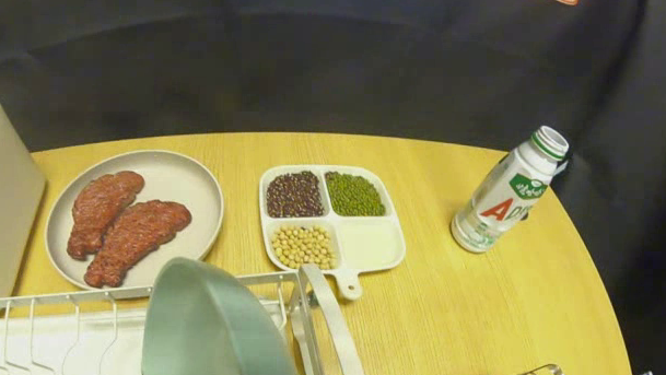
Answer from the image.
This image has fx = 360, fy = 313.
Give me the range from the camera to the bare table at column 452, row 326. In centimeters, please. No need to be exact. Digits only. 34
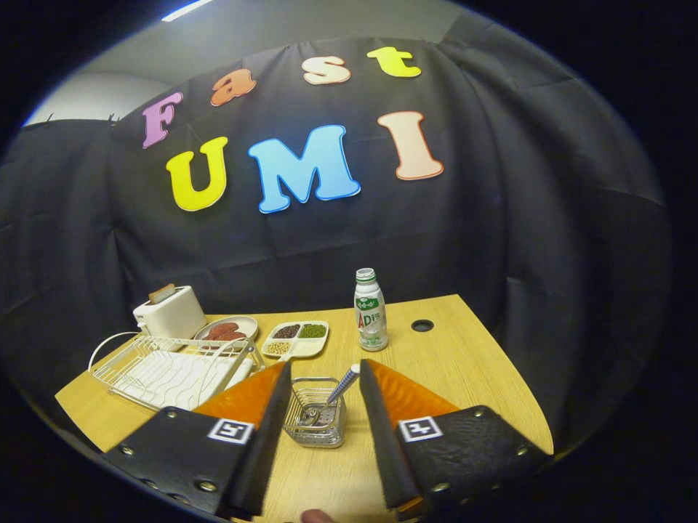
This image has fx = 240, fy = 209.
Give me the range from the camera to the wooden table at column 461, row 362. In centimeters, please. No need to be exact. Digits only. 39
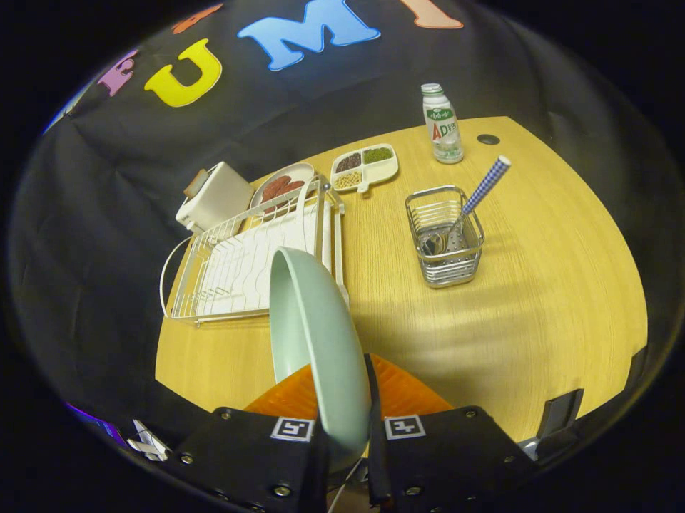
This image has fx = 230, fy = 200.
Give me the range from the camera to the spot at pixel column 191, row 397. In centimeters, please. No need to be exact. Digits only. 35
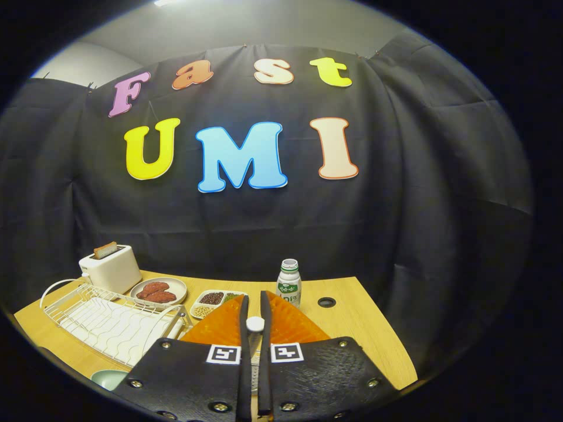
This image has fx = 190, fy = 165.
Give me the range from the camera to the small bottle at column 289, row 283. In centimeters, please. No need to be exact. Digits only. 40
